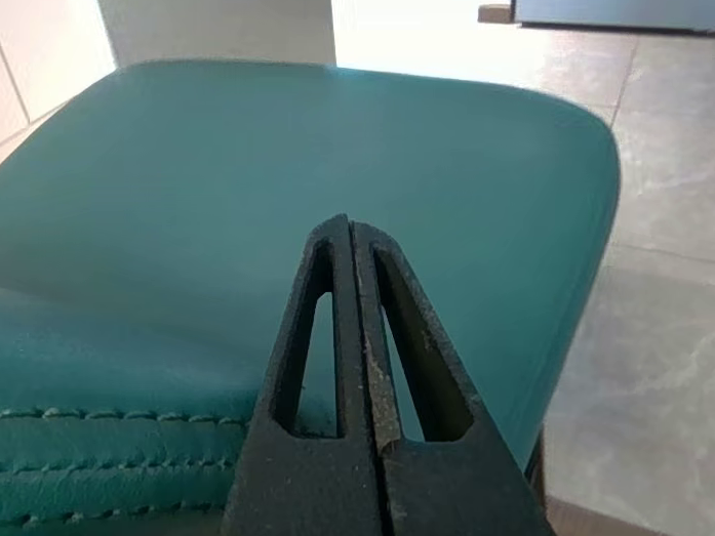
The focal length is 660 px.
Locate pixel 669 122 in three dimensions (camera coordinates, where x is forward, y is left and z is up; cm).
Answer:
(167.8, -75.3, 35.4)

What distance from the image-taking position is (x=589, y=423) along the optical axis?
100.2cm

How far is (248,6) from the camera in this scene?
0.999m

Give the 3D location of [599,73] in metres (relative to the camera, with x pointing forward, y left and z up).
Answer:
(1.907, -0.668, 0.543)

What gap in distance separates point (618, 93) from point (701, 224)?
591 millimetres

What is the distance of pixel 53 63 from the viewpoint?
6.134 ft

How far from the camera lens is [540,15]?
7.265 feet

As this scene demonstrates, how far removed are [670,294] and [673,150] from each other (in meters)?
0.516

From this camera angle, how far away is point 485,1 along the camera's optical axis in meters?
2.300

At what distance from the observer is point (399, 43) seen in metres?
2.190

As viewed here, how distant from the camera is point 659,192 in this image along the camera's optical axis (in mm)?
1450

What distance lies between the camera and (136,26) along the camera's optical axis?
79.2cm

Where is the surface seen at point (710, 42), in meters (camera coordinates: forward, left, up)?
(2.014, -1.019, 0.656)

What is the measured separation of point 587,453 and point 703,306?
0.392m

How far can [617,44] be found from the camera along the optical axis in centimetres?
205.7
